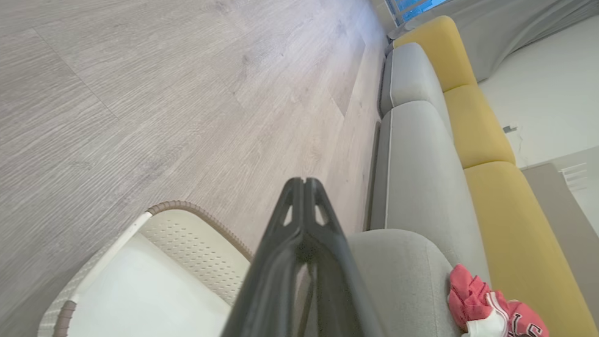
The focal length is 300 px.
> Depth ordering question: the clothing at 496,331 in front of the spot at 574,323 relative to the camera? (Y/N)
Y.
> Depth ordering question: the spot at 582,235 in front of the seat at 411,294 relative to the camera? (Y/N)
N.
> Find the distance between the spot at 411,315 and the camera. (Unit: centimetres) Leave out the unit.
56.2
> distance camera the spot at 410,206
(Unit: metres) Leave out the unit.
1.118
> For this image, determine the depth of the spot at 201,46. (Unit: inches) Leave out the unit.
29.7
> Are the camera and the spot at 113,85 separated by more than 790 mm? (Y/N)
N.
